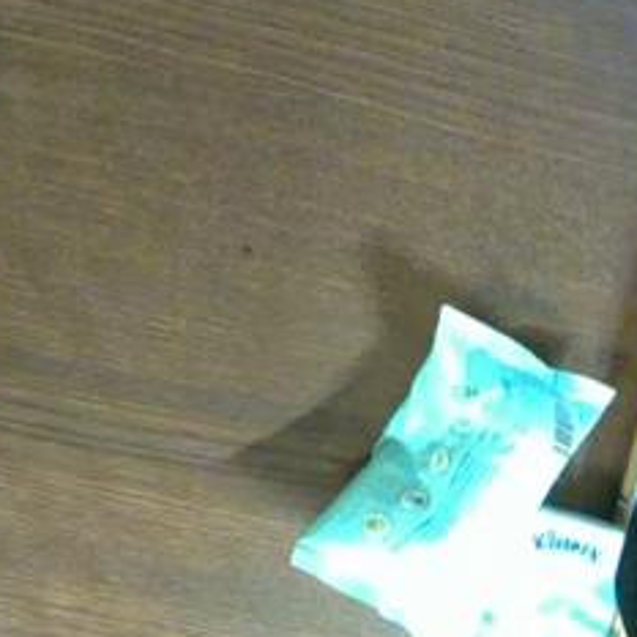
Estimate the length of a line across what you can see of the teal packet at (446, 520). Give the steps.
Real size ≈ 11.8 cm
Opposite edges: (395, 621), (532, 354)
Size in pixels = √((532 - 395)² + (621 - 354)²) = 300 px
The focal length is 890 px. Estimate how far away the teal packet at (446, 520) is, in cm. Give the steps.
Depth = focal length · real size / size in pixels = 890 · 11.8 / 300 = 35.0 cm
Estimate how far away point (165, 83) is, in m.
0.382
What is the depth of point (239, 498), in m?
0.373
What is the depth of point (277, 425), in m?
0.376
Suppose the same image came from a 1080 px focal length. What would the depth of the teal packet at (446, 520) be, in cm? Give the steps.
Depth = focal length · real size / size in pixels = 1080 · 11.8 / 300 = 42.5 cm
